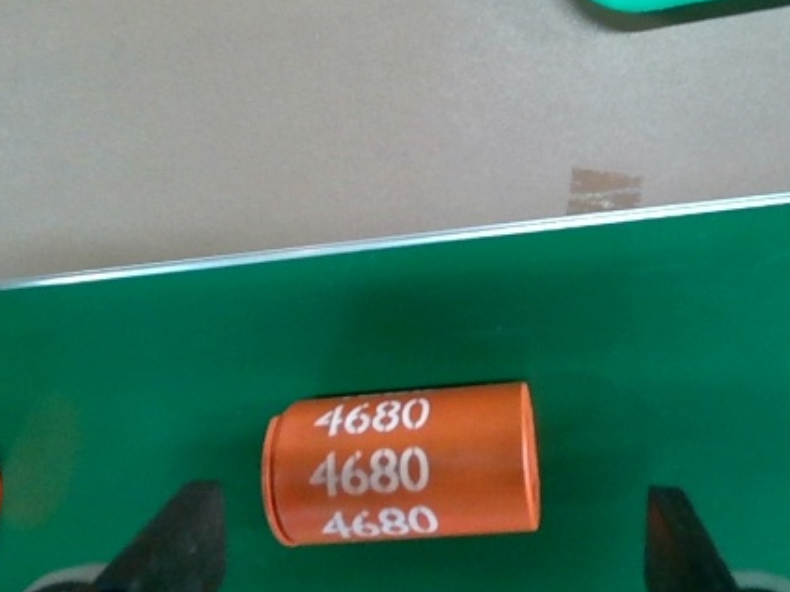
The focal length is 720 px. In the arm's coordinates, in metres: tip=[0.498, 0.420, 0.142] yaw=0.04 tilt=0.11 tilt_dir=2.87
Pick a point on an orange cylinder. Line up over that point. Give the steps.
Orange cylinder: pixel (423, 462)
Spot straight below the gripper: (468, 431)
Gap right in the picture ≈ -0.012 m
Gap up in the picture ≈ -0.009 m
Picture right, in the arm's axes = (cos(yaw), sin(yaw)) = (cos(0.04), sin(0.04)) = (0.999, 0.040)
Picture up, in the arm's axes = (-sin(yaw), cos(yaw)) = (-0.040, 0.999)
Move = gap right · picture right + gap up · picture up = -0.012 · (0.999, 0.040) + (-0.009) · (-0.040, 0.999) = (-0.012, -0.009) m
Target = tip + move = (0.498, 0.420) + (-0.012, -0.009) = (0.486, 0.411) m
Distance to move = √((-0.012)² + (-0.009)²) = 0.015 m
Lined up to begin with (within 0.02 m)? 0.015 < 0.02, so yes
